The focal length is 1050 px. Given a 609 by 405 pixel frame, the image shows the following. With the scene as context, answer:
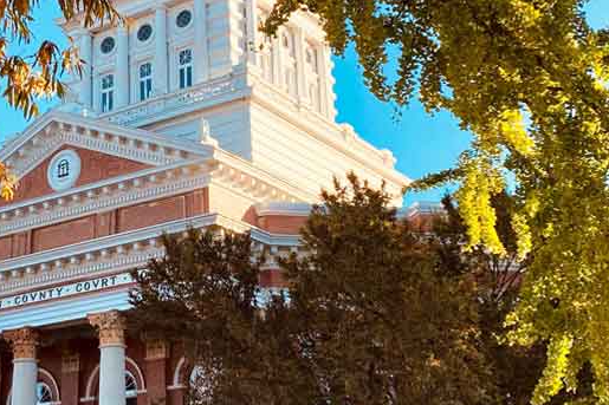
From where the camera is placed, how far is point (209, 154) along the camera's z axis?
33.4 metres

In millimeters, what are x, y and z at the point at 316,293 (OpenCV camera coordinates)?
(194, 1654, 19322)

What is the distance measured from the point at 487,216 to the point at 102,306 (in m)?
22.2

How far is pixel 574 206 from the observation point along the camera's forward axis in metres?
12.2

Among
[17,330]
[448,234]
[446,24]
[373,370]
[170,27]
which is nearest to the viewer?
[446,24]

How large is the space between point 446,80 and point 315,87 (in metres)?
41.7

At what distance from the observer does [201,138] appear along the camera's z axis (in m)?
36.5

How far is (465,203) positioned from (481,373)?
19.2 ft

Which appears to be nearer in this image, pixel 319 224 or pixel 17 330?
pixel 319 224

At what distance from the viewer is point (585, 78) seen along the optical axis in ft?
39.5

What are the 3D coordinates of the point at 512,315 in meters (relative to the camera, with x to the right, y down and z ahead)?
(2.78, 1.53, 14.65)

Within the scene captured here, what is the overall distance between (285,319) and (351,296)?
5.02ft

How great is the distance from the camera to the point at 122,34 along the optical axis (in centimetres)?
5116

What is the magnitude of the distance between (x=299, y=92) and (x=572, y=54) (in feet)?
133

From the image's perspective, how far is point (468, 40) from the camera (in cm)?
1179

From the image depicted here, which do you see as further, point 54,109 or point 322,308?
point 54,109

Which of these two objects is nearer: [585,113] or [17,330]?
[585,113]

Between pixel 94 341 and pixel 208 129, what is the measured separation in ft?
33.0

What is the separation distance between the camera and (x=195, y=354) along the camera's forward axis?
20762mm

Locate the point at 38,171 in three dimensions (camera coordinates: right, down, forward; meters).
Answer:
(-9.62, -1.10, 37.16)

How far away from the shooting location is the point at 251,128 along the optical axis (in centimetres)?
4177

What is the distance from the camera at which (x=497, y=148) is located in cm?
1305

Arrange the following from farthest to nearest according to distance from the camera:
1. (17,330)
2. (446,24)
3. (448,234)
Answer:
(17,330) > (448,234) > (446,24)
